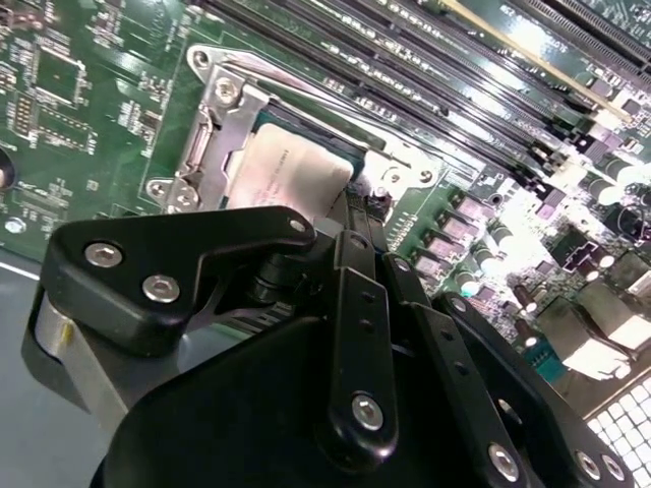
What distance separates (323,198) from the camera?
6.23 inches

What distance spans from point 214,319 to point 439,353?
0.173 ft

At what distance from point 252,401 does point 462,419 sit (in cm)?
3.6

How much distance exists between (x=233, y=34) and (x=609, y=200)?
0.504ft

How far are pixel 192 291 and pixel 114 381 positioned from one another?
1.9cm

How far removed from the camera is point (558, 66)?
138mm

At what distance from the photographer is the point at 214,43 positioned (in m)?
0.138

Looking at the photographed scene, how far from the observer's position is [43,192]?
0.169 meters

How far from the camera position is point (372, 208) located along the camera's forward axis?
15.4cm

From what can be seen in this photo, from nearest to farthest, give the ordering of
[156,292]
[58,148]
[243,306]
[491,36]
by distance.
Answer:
[156,292], [243,306], [491,36], [58,148]

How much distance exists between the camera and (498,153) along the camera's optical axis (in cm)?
15.3

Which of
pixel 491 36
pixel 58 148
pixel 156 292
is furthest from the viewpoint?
pixel 58 148

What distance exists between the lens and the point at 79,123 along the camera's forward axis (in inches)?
6.04

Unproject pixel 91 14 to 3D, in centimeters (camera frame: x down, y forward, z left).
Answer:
(-7.7, 13.5, 7.9)

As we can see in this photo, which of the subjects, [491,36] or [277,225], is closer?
[277,225]

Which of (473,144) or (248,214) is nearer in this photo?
(248,214)

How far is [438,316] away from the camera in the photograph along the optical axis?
3.88 inches

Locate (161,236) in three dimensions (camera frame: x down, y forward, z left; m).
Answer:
(-0.001, 0.083, 0.033)

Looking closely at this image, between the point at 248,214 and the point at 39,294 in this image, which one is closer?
the point at 39,294

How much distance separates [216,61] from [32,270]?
0.429 ft

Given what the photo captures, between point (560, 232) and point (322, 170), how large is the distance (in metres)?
0.107

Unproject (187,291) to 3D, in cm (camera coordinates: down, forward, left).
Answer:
(0.9, 7.4, 2.5)

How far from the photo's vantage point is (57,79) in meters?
0.146
